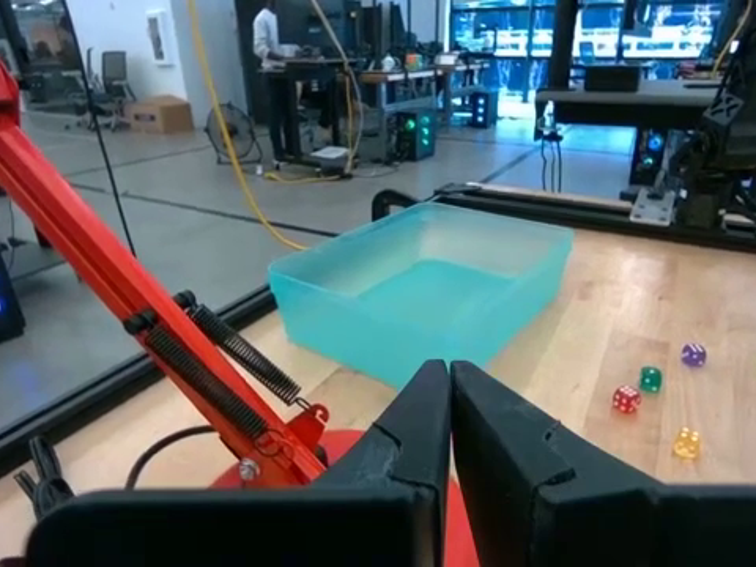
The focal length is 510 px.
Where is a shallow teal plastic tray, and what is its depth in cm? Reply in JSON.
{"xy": [422, 289], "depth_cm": 54.1}
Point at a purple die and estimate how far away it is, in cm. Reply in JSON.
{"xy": [692, 355], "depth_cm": 40.8}
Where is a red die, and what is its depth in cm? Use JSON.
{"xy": [626, 394], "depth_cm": 35.8}
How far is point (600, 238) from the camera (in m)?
0.667
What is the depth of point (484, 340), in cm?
39.2
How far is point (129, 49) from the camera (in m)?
5.442
